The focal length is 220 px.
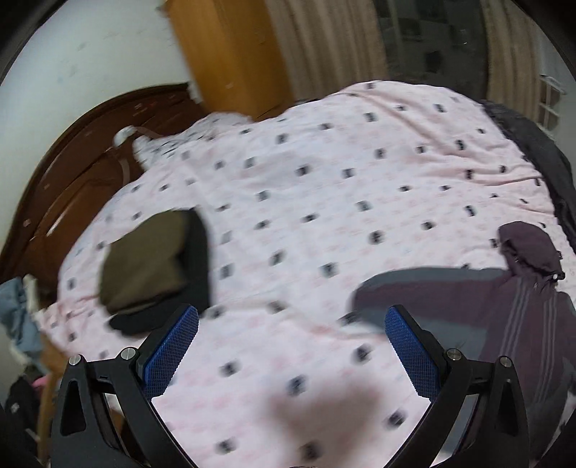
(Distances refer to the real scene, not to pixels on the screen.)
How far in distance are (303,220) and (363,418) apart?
44.2 centimetres

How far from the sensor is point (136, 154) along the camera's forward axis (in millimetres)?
881

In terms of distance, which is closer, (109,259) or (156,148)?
(109,259)

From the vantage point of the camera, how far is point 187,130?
40.33 inches

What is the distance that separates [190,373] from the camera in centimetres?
33.9

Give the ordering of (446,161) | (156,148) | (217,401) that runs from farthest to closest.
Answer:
1. (156,148)
2. (446,161)
3. (217,401)

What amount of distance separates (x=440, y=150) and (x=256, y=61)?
4.241 feet

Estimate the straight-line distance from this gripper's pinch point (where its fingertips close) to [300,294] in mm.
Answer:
283

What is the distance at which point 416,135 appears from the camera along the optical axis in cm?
50.3

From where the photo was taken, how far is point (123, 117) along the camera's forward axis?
0.785 m

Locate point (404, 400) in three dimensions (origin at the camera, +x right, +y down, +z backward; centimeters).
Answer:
(17.3, 23.7, -23.1)

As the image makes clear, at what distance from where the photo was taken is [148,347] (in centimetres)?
6.7

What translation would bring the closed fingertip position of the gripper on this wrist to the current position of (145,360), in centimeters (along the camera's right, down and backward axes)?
(-5.3, 0.9, 7.1)

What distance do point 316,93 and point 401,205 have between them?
1663 mm

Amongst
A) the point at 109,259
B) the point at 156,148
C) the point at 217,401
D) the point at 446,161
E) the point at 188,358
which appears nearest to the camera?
the point at 217,401

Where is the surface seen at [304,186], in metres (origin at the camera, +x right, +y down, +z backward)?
(0.044, -0.154, -0.592)

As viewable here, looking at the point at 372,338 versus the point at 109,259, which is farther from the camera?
the point at 109,259

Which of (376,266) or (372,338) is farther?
(376,266)

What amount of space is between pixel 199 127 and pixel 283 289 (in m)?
1.084

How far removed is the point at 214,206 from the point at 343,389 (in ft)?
1.978

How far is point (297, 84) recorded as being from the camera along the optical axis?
5.287ft

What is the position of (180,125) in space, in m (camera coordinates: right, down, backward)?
(-0.658, -0.716, -1.093)

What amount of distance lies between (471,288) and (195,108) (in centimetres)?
161.3

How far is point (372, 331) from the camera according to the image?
323mm

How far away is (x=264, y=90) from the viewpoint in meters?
1.261

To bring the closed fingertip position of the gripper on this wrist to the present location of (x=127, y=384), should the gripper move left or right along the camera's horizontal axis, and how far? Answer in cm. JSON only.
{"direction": "left", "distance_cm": 5.3}

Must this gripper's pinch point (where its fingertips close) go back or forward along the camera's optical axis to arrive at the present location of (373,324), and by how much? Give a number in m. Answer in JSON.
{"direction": "forward", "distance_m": 0.181}
